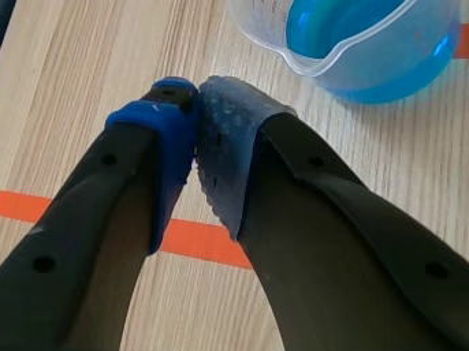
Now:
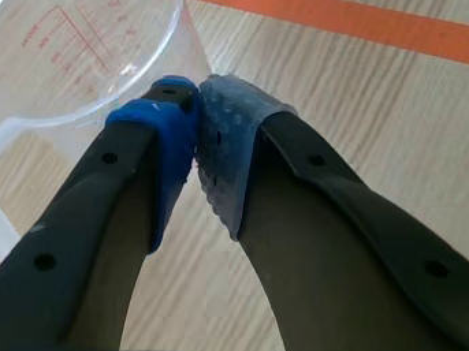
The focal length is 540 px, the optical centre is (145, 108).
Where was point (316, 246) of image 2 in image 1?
on the gripper
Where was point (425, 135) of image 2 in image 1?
out of view
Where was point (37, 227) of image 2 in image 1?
on the gripper
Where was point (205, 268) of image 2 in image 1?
out of view
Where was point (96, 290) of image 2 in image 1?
on the gripper
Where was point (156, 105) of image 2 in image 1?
on the gripper
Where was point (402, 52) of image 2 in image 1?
out of view
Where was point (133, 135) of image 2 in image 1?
on the gripper
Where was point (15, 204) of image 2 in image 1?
out of view
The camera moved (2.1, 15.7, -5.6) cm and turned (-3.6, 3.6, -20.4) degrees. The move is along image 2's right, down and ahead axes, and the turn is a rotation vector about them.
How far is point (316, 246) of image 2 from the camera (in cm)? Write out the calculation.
Same point in image 1: it moves with the camera, so can't triangulate
Depth ≈ 8.2 cm
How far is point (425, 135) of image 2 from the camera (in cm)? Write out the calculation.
Same point in image 1: out of view, so can't triangulate
Depth ≈ 21.9 cm
